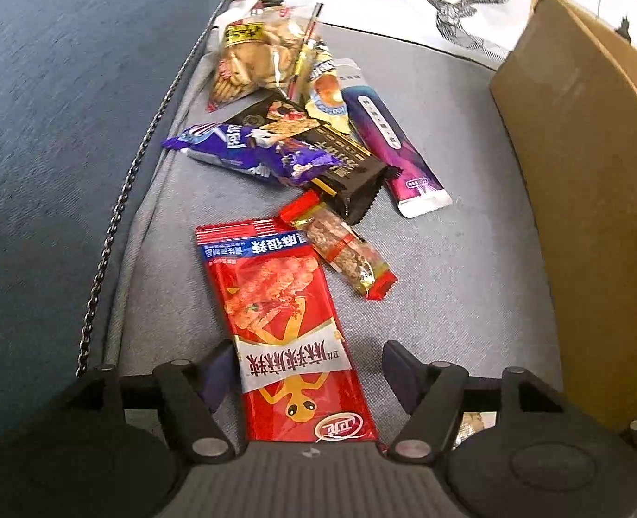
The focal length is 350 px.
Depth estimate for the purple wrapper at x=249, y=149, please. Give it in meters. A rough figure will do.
0.18 m
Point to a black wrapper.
x=344, y=170
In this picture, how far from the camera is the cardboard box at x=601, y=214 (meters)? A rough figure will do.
0.16 m
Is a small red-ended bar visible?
Yes
